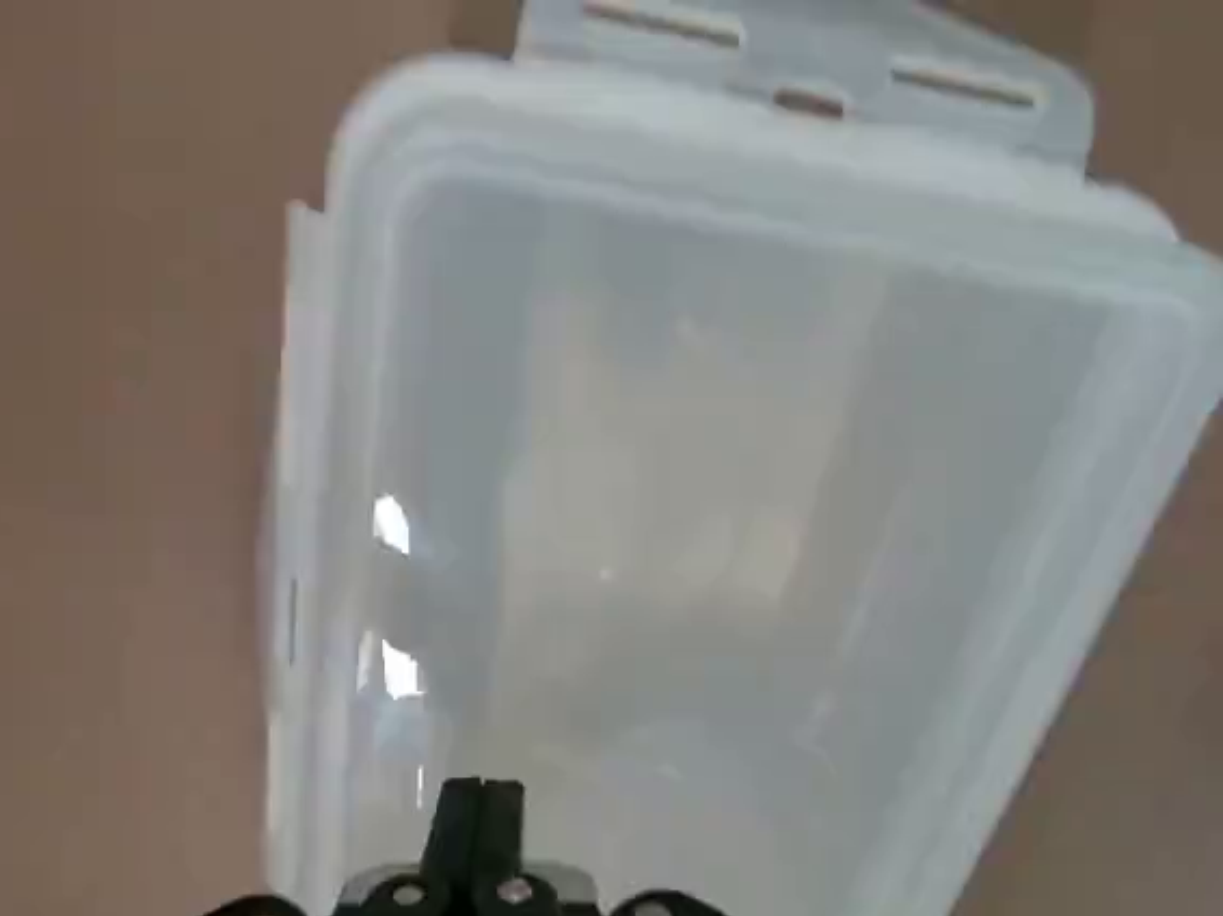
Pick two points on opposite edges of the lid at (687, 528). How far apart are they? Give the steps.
Actual span ≈ 27.6 cm
Edge pixels: (303, 463), (1110, 601)
Apparent span = √((1110 - 303)² + (601 - 463)²) = 819 px
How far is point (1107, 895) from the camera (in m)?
0.348
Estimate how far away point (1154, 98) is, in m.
0.229
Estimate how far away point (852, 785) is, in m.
0.311
